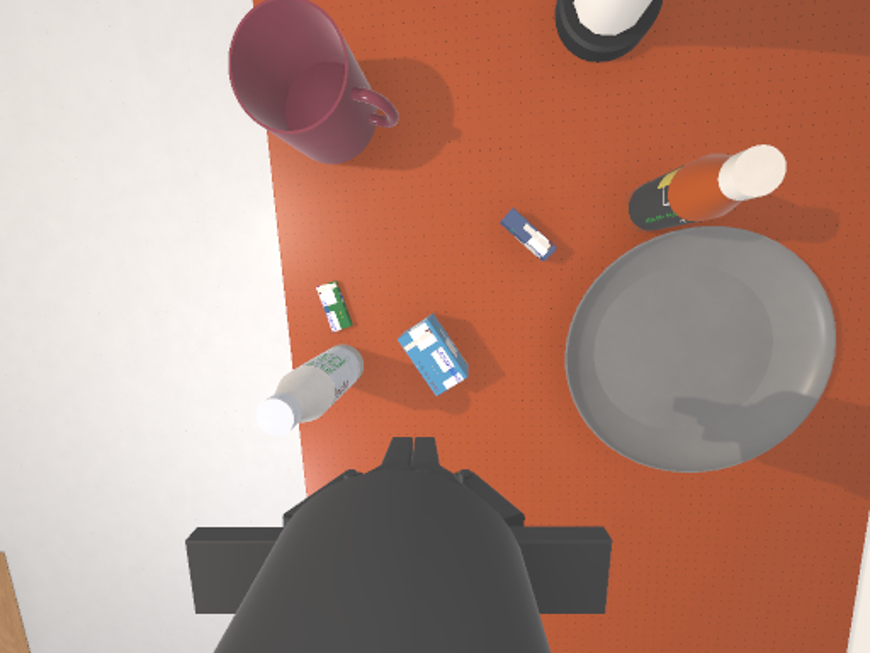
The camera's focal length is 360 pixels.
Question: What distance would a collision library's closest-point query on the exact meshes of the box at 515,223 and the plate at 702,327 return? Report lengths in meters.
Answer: 0.048 m

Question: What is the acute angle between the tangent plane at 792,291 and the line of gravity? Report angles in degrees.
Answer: 60°

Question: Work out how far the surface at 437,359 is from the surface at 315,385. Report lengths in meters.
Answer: 0.118 m

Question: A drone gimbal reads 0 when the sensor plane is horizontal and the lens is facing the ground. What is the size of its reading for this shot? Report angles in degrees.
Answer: 11°

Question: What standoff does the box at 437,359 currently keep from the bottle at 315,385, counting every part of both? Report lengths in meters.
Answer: 0.060 m

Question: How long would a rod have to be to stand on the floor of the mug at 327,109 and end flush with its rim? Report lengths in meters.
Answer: 0.086 m

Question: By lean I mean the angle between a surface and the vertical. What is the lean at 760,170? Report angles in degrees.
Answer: 90°

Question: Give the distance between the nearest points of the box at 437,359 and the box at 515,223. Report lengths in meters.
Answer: 0.118 m

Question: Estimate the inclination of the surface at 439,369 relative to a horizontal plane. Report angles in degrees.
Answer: 0°

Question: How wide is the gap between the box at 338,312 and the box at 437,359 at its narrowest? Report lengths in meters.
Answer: 0.060 m

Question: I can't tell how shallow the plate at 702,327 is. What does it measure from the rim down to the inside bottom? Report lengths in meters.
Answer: 0.025 m

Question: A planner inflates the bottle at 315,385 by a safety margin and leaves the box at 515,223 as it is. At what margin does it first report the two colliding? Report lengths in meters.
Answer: 0.211 m

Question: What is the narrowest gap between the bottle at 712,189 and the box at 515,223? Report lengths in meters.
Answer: 0.075 m

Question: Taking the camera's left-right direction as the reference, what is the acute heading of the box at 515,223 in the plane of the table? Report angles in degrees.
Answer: 41°

